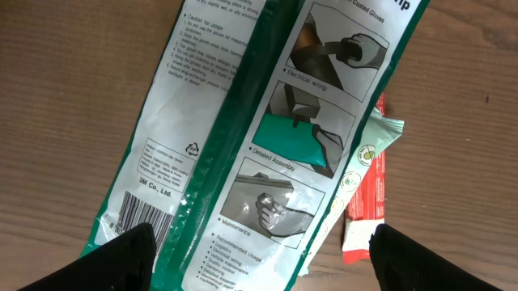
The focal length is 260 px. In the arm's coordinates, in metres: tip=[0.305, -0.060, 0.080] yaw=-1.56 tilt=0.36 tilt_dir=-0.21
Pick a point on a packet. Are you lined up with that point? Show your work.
Packet: at (231, 249)
Going straight down, the gripper lands at: (251, 193)
Error right in the picture ~ -0.011 m
Error up in the picture ~ -0.035 m
Picture right, in the arm's axes = (cos(yaw), sin(yaw)) = (cos(-1.56), sin(-1.56)) = (0.011, -1.000)
Picture up, in the arm's axes = (-sin(yaw), cos(yaw)) = (1.000, 0.011)
Move = error right * picture right + error up * picture up = -0.011 * (0.011, -1.000) + (-0.035) * (1.000, 0.011) = (-0.035, 0.011) m
Goal = tip + move = (0.305, -0.060) + (-0.035, 0.011) = (0.270, -0.049) m
Distance to move = sqrt((-0.035)**2 + 0.011**2) = 0.037 m
Lined up (within 0.02 m)? 0.037 >= 0.02, so no
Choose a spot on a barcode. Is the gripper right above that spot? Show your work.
Barcode: at (137, 212)
Going straight down, the gripper lands at: (251, 193)
Error right in the picture ~ -0.070 m
Error up in the picture ~ -0.016 m
Picture right, in the arm's axes = (cos(yaw), sin(yaw)) = (cos(-1.56), sin(-1.56)) = (0.011, -1.000)
Picture up, in the arm's axes = (-sin(yaw), cos(yaw)) = (1.000, 0.011)
Move = error right * picture right + error up * picture up = -0.070 * (0.011, -1.000) + (-0.016) * (1.000, 0.011) = (-0.017, 0.070) m
Goal = tip + move = (0.305, -0.060) + (-0.017, 0.070) = (0.288, 0.010) m
Distance to move = sqrt((-0.017)**2 + 0.070**2) = 0.072 m
Lined up (within 0.02 m)? 0.072 >= 0.02, so no
